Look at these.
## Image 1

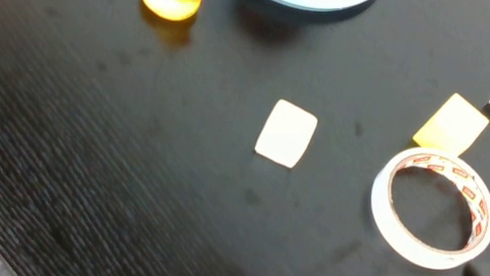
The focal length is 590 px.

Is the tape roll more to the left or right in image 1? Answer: Right.
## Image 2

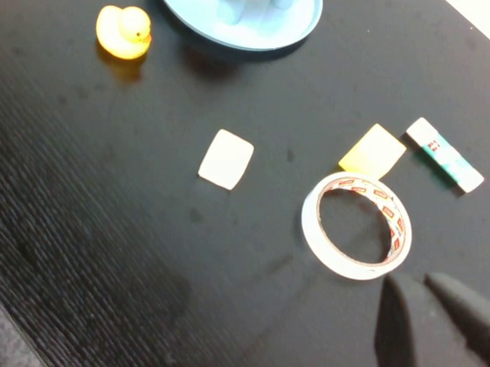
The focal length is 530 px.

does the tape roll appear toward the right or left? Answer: Right.
